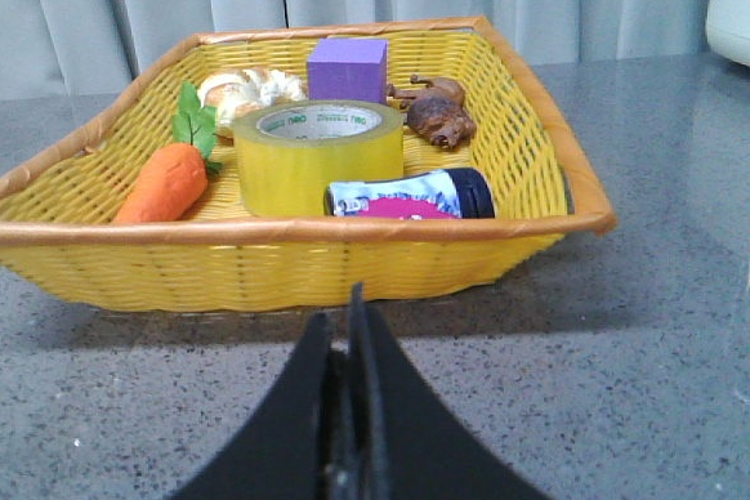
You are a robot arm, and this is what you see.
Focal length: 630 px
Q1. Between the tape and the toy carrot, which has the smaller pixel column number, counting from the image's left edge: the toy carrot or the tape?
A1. The toy carrot.

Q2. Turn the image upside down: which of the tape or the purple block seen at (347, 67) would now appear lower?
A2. The purple block.

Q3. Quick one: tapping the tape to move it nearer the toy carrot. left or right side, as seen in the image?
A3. Right.

